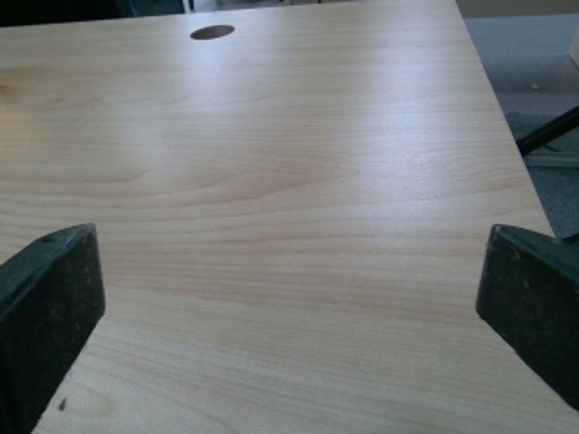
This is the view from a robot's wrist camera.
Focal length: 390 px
1. depth from camera for point x=116, y=183
That's 22 cm.
2. Need depth of point x=167, y=404 from the camera.
Maybe 12 cm.
3. please estimate depth for point x=132, y=358
The depth is 14 cm.
4. does the camera sit more than 7 cm from point x=194, y=279
Answer yes or no.
yes
5. Point x=317, y=402 — depth?
Close to 12 cm.
